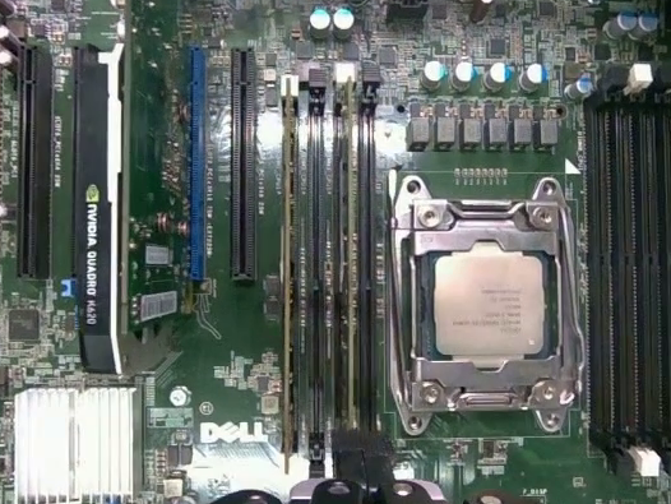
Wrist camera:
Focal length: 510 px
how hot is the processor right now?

Can't tell temperature from a photo.

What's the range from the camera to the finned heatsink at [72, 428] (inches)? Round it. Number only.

7

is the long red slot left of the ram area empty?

It's blue, not red, and it's empty.

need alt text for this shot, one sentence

Top-down view of a green Dell motherboard with a graphics card, memory sticks and an exposed processor in its socket.

